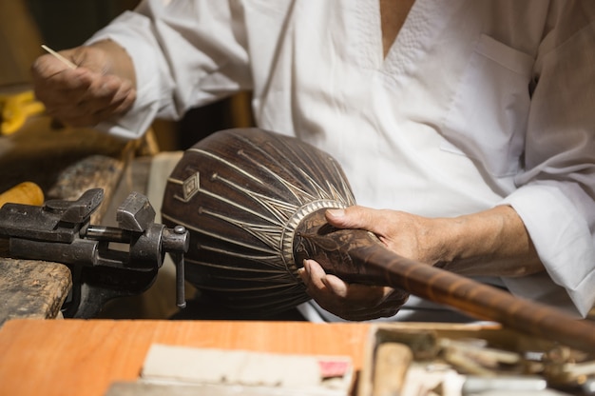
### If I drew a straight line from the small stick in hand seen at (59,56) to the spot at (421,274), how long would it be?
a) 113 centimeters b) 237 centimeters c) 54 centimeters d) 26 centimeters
c)

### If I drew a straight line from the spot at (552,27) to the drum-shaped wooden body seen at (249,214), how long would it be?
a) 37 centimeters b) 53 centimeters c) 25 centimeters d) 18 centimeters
a)

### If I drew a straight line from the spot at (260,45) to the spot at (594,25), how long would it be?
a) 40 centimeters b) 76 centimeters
a)

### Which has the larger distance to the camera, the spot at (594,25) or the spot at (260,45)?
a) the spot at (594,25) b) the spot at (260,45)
b)

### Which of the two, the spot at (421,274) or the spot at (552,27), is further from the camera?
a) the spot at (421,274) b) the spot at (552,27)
b)

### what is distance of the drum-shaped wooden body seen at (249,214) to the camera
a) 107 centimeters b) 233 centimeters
a)

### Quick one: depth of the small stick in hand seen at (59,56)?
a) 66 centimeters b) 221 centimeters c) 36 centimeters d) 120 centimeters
d)

